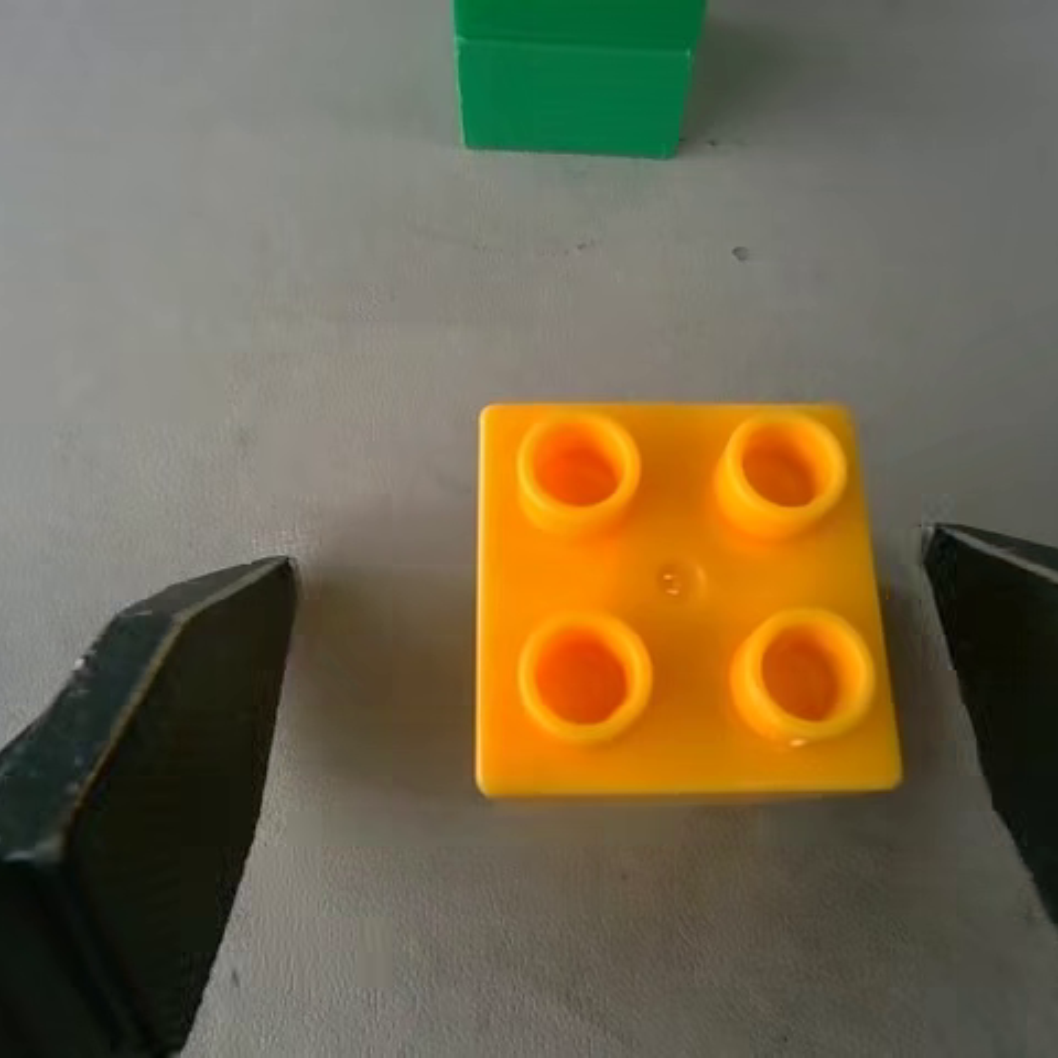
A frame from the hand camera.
What gripper opening do I need for the small yellow plastic block at (682,644) (m)?
0.037
Depth to the small yellow plastic block at (682,644), please. Answer in m.
0.079
